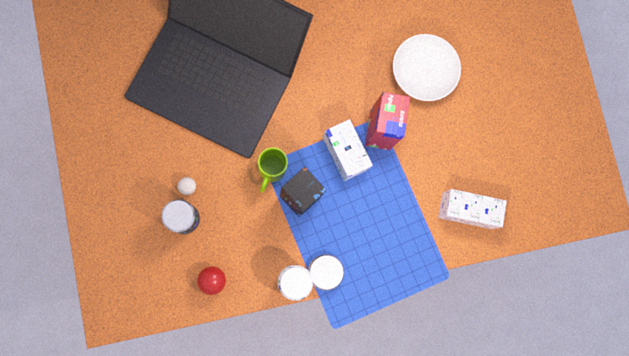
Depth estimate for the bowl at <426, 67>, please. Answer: 154 cm
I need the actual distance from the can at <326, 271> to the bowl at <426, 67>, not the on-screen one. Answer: 58 cm
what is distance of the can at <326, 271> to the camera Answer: 142 cm
